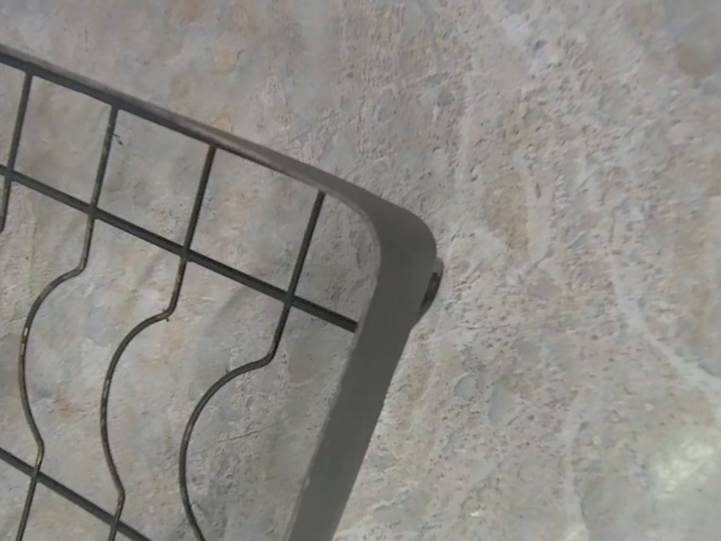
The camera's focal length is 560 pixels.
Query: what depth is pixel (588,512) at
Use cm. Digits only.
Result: 16
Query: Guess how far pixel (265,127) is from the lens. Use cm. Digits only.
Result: 19
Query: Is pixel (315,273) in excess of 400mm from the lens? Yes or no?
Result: no
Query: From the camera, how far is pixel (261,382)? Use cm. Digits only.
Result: 19
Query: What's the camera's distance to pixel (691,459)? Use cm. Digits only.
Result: 15
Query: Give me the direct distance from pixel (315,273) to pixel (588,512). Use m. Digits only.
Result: 0.11
